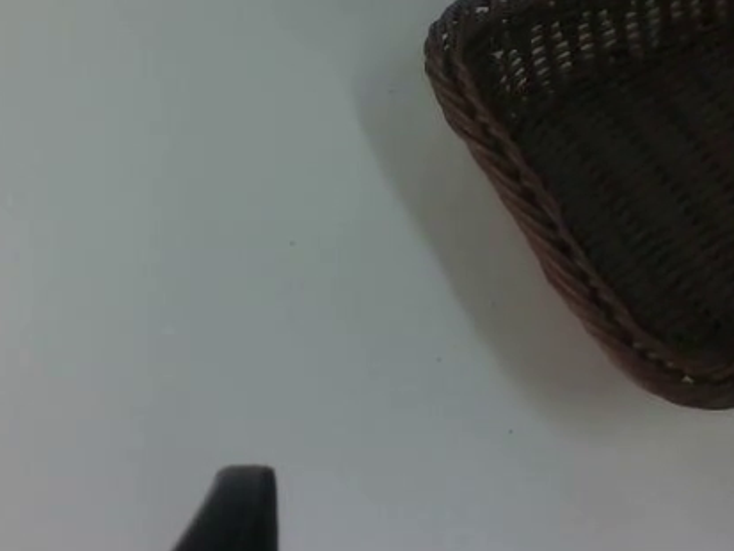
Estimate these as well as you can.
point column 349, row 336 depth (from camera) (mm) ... 443
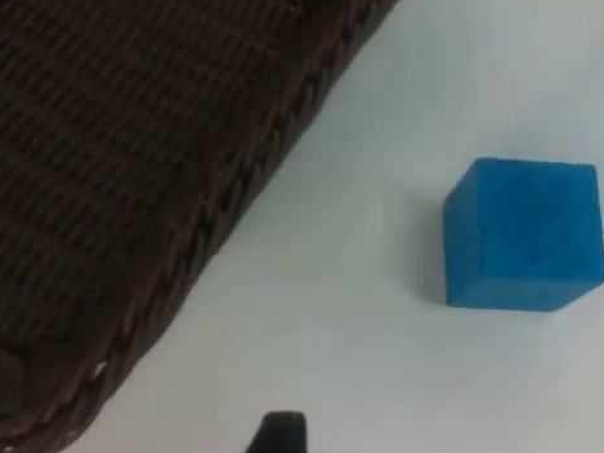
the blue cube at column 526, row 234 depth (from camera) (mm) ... 298
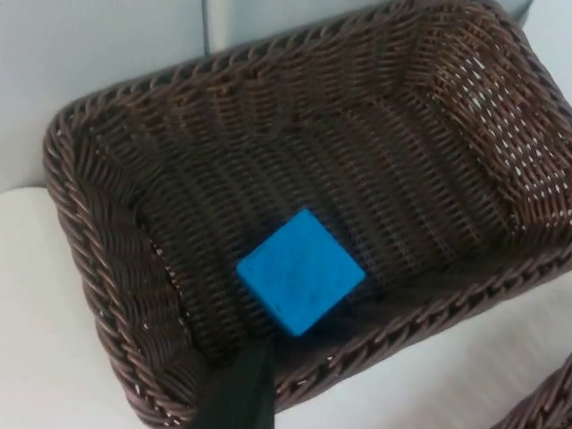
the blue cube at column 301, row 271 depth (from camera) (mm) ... 280
